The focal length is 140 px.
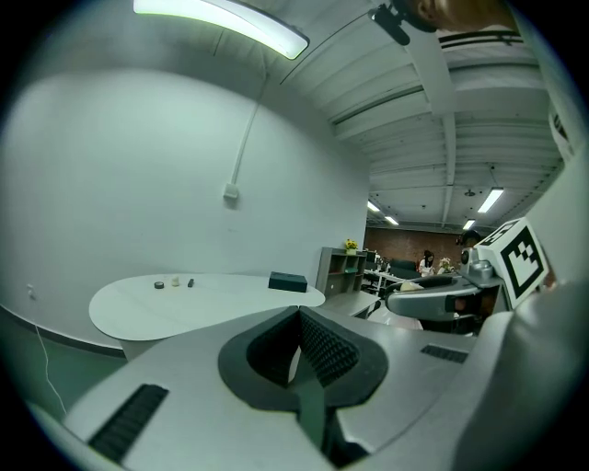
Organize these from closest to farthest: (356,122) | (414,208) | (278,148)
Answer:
(278,148)
(356,122)
(414,208)

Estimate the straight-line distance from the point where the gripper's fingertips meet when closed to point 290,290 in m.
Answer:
0.791

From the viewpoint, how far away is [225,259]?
36.18 inches

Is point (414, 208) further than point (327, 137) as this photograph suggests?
Yes

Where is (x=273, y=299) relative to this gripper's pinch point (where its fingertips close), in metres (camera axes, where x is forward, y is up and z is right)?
(0.596, -0.281, -0.123)

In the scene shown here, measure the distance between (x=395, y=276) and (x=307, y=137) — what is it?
3.624 metres

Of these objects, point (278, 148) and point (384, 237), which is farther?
point (384, 237)

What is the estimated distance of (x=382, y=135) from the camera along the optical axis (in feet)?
4.804

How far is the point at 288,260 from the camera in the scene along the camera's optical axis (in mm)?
1252

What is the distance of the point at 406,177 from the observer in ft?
7.166

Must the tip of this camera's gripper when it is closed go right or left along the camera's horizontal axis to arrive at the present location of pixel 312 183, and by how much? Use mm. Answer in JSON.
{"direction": "right", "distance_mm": 165}

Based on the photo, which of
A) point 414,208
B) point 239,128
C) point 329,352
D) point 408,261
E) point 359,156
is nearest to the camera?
point 329,352

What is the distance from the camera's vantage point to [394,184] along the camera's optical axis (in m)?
2.497

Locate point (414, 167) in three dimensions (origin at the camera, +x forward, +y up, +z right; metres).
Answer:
(1.836, 1.214, 2.082)

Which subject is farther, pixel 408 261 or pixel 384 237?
pixel 384 237

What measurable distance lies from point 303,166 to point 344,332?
1.385 meters

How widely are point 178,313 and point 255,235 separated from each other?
0.728 metres

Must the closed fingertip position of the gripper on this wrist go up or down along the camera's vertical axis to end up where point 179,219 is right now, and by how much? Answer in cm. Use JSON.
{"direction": "up", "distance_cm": 16.5}

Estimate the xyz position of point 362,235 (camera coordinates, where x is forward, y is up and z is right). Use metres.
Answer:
(2.048, 0.021, 1.044)

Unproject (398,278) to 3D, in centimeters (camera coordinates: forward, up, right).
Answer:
(290.2, -101.5, 256.0)

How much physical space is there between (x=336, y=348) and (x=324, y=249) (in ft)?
4.738

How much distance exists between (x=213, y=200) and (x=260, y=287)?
2.141 ft

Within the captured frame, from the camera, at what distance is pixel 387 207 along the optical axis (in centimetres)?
404.9

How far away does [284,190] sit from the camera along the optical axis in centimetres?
115.4

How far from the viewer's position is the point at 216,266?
88.6 cm

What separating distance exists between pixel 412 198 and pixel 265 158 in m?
3.877

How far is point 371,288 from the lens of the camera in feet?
11.833
